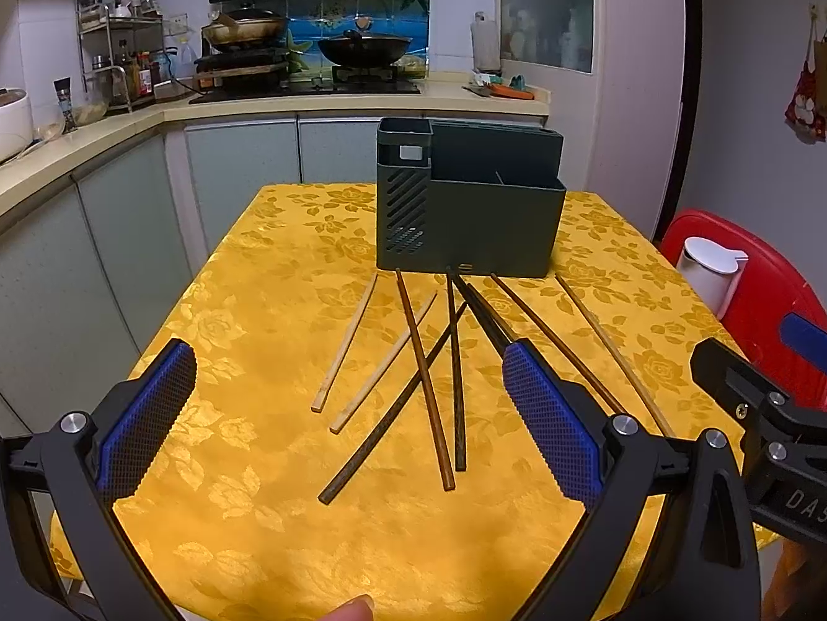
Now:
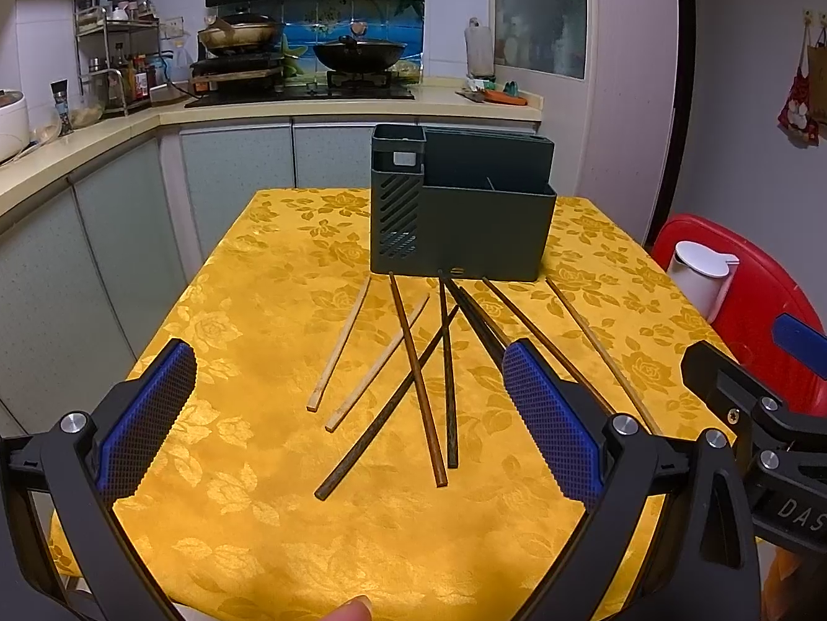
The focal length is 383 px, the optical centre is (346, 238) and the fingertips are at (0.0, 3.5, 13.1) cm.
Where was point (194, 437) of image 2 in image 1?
[196, 439]
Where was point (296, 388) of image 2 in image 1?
[302, 389]
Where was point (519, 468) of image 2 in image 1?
[530, 471]
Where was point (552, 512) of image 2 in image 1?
[564, 516]
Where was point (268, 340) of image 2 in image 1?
[273, 339]
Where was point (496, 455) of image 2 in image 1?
[506, 458]
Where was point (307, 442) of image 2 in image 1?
[313, 444]
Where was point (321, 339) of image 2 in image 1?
[327, 338]
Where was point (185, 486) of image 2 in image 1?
[187, 489]
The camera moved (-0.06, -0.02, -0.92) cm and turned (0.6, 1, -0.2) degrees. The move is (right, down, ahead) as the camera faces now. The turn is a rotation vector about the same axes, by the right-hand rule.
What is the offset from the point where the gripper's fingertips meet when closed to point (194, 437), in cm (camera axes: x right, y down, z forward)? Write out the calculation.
Same point in image 1: (196, 439)
Lens distortion: too large to triangulate
Estimated depth: about 24.9 cm
Right of the camera: about -11.6 cm
Down from the camera: about 15.3 cm
From the fingertips = (right, down, depth) - fingertips = (-11.6, 15.3, 24.9) - (0.0, 3.5, 13.1) = (-11.6, 11.8, 11.8) cm
Between the fingers? no
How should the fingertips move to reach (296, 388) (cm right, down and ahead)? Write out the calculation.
Same point in image 1: (302, 389)
Lens distortion: small
Without the rotation = (302, 389) rotated by (-0.6, -1, 0.2) degrees = (294, 394)
Disparity in y = 394 - 388 = 6 px, too small to triangulate
Estimated depth: about 29.9 cm
Right of the camera: about -4.1 cm
Down from the camera: about 12.5 cm
From the fingertips = (right, down, depth) - fingertips = (-4.1, 12.5, 29.9) - (0.0, 3.5, 13.1) = (-4.1, 9.0, 16.8) cm
Between the fingers? no
